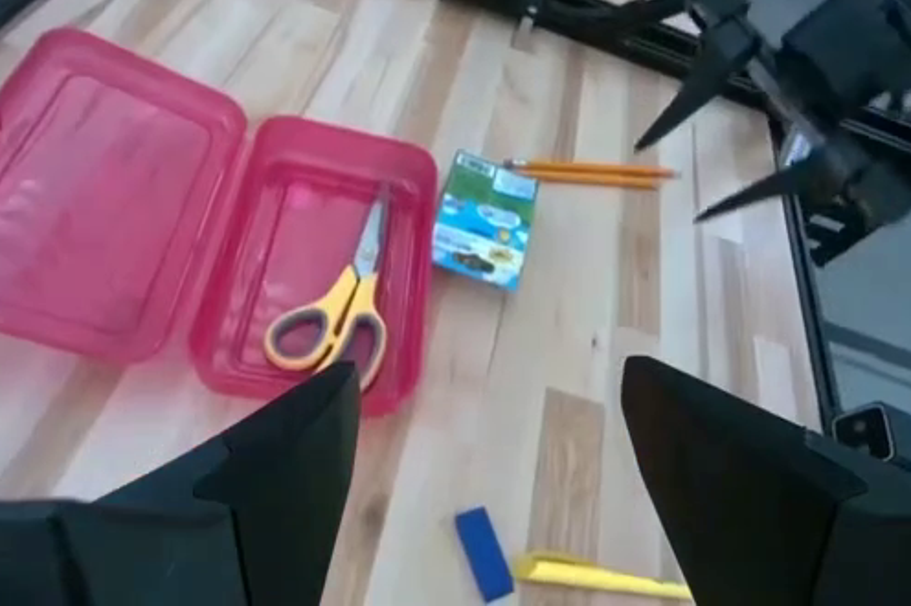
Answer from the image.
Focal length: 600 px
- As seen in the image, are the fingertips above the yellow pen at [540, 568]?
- Yes.
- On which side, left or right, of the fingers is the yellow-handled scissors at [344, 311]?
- Left!
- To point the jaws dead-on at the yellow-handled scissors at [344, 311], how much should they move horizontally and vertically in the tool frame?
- It's 7.1 cm to the left and 10.1 cm down in the gripper's frame.
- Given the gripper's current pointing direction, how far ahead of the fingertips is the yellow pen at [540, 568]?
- 17.3 cm more.
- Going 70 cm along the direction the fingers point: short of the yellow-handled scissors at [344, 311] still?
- No.
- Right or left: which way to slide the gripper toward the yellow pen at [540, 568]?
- Right, that's it.
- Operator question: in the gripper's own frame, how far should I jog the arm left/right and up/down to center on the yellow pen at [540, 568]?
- To center the yellow pen at [540, 568] on the tool axis, the gripper moves 5.2 cm to the right and 22.1 cm down.
